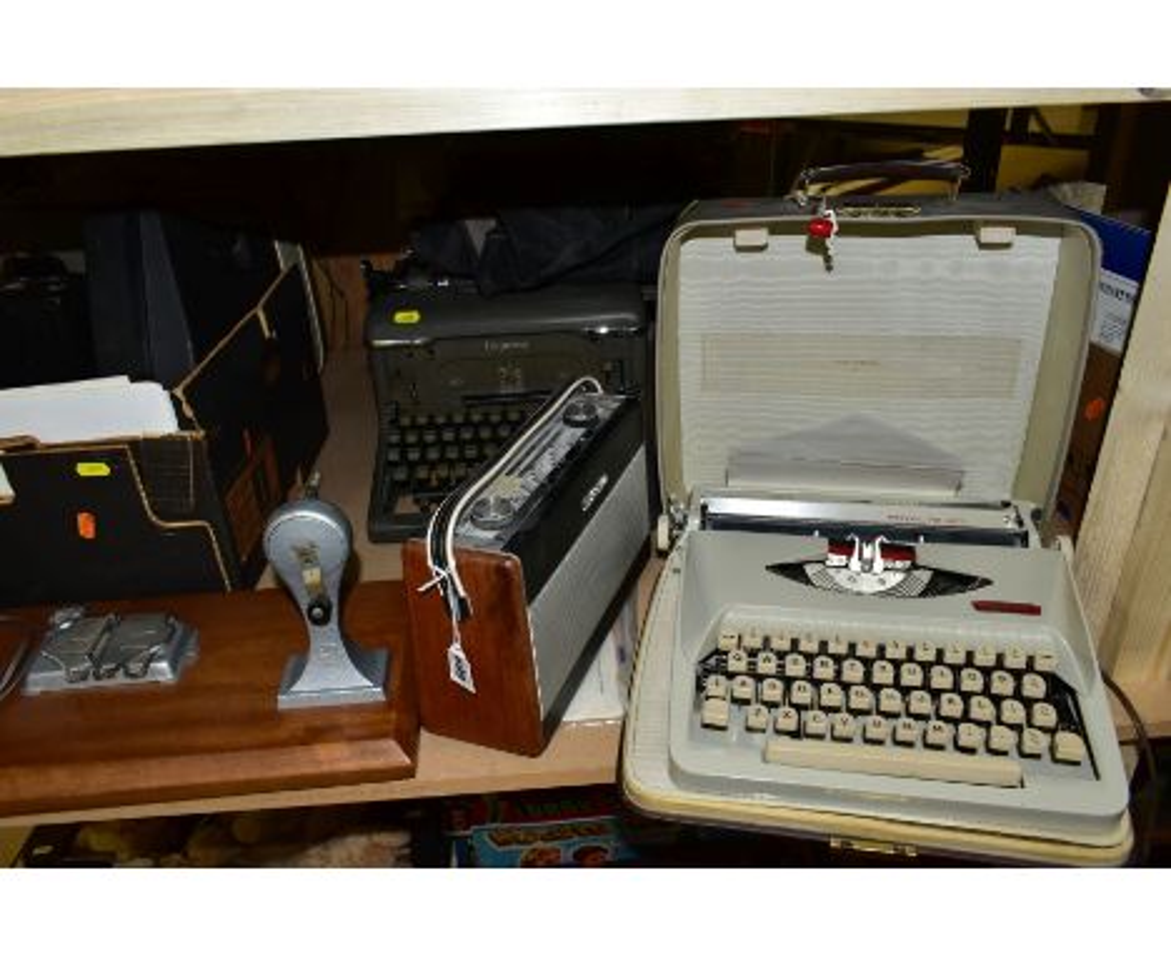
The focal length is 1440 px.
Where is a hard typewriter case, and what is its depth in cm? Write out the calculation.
Pixel: (861, 369)
Edge pixels: (741, 824), (922, 198)
Span in pixels = sqrt((922 - 741)^2 + (824 - 198)^2) = 652 px
True span: about 51.9 cm
Depth = focal length * true span / span in pixels = 1440 * 51.9 / 652 = 114.6 cm
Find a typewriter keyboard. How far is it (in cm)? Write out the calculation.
Pixel: (892, 706)
Edge pixels: (696, 681), (1082, 727)
Span in pixels = sqrt((1082 - 696)^2 + (727 - 681)^2) = 389 px
True span: about 28.0 cm
Depth = focal length * true span / span in pixels = 1440 * 28.0 / 389 = 103.7 cm
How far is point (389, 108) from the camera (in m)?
0.936
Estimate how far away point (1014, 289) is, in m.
1.112
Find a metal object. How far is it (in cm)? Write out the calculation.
Pixel: (316, 599)
Edge pixels: (299, 501), (339, 701)
Span in pixels = sqrt((339 - 299)^2 + (701 - 501)^2) = 204 px
True span: about 15.0 cm
Depth = focal length * true span / span in pixels = 1440 * 15.0 / 204 = 105.9 cm
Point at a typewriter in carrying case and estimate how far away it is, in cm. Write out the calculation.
Pixel: (874, 531)
Edge pixels: (834, 171), (889, 847)
Span in pixels = sqrt((889 - 834)^2 + (847 - 171)^2) = 678 px
True span: about 52.7 cm
Depth = focal length * true span / span in pixels = 1440 * 52.7 / 678 = 111.9 cm
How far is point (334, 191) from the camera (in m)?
1.562
